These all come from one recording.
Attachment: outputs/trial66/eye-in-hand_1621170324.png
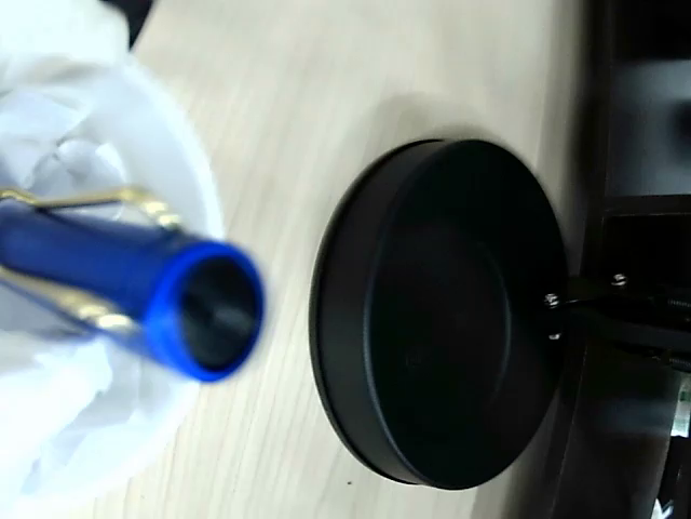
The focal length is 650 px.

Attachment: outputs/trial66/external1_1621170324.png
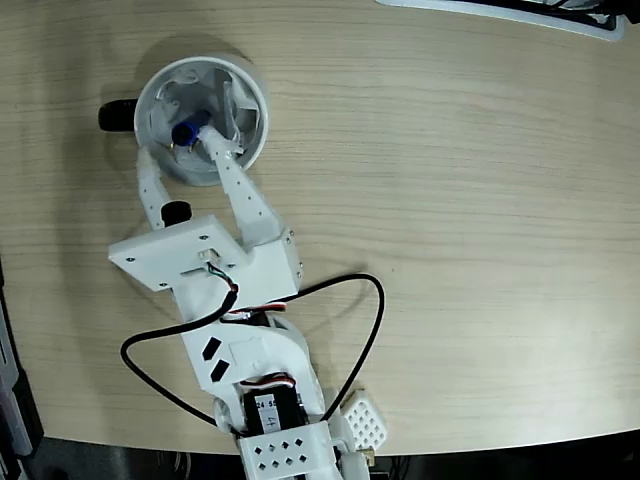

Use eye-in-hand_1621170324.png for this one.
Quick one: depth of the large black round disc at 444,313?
29.2 centimetres

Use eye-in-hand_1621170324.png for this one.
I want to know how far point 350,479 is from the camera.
26.1 centimetres

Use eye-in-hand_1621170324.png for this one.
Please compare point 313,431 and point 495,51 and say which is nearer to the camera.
Point 313,431

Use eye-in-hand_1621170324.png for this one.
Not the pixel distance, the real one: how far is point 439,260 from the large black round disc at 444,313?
2.4 centimetres

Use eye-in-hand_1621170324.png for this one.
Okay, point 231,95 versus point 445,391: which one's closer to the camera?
Point 231,95

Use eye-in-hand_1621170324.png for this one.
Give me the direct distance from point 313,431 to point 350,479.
3.2 centimetres

